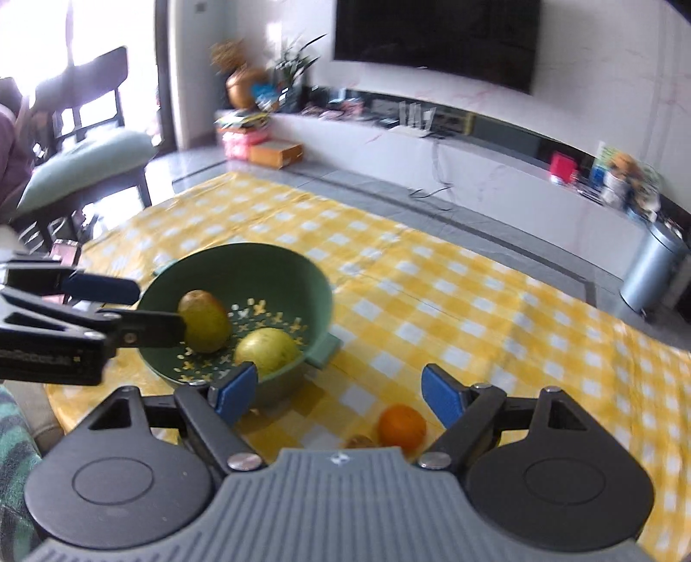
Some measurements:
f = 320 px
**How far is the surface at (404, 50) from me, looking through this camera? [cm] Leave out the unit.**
140.0

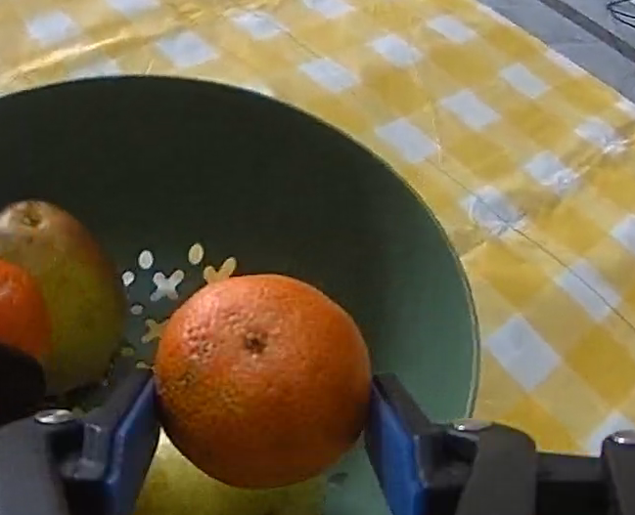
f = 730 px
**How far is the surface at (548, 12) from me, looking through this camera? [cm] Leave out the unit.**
137.9

